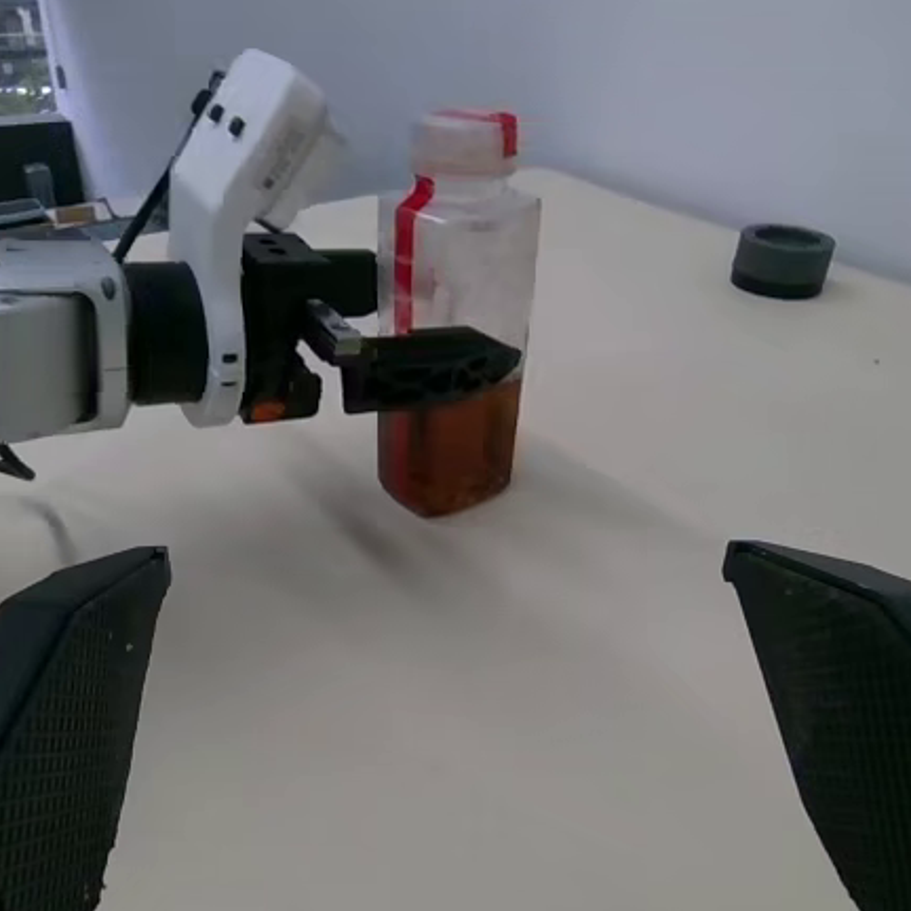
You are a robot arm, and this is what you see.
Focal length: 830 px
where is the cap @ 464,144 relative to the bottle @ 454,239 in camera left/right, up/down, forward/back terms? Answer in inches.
Right: 0.1 inches, then up: 1.3 inches, then back: 0.3 inches.
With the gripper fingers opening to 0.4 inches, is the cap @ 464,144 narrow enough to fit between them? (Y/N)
N.
